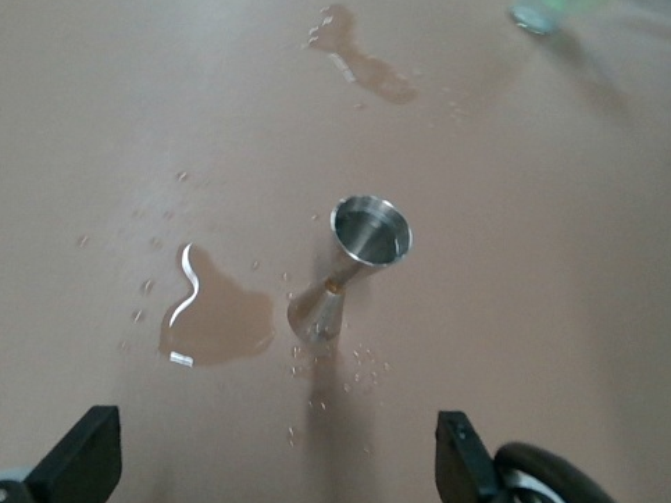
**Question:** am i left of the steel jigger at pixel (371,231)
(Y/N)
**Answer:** Y

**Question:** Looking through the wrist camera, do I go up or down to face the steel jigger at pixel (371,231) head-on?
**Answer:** Up

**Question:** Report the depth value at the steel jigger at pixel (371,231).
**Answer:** 31.1 cm

